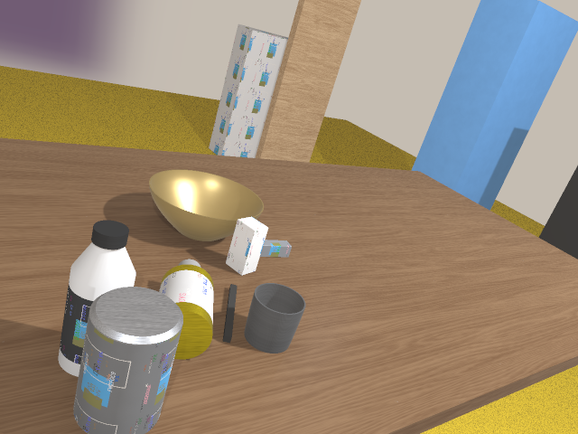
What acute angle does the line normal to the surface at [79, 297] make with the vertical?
89°.
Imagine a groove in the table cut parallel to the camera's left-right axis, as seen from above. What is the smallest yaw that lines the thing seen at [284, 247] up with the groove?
26°.
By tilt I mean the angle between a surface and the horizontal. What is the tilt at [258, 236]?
90°.
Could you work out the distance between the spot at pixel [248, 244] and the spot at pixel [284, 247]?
4.3 inches.
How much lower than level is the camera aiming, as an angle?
22°.
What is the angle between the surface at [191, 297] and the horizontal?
5°.
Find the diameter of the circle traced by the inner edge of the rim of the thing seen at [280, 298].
2.3 inches.
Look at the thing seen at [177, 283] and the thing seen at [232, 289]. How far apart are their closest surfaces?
0.9 inches.
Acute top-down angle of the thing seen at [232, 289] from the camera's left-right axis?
88°.
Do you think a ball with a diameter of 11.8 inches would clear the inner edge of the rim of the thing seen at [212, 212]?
No.
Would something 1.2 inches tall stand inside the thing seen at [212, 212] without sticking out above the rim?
Yes.
